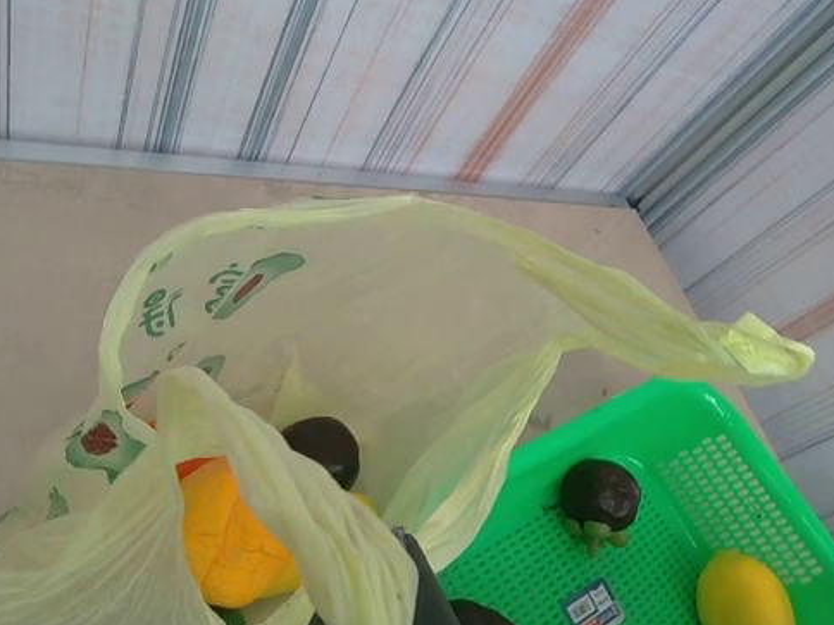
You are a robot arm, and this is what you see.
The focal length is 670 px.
Split the photo with one vertical cut so the dark fruit at <321, 436> and the mangosteen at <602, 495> land in different parts: is the dark fruit at <321, 436> in the right or left part?
A. left B. right
A. left
Which side of the lemon needs a block so the mangosteen can't slide sideways into it, right or left, from the camera's view?
A. left B. right
A. left
When shrinking the frame from the right edge only, which survives the crop longest, the lemon or the dark fruit at <321, 436>?
A. the lemon B. the dark fruit
B. the dark fruit
Which vertical edge of the picture, right or left, is nearest to the bright green basket at <715, 491>?
A. left B. right
B. right
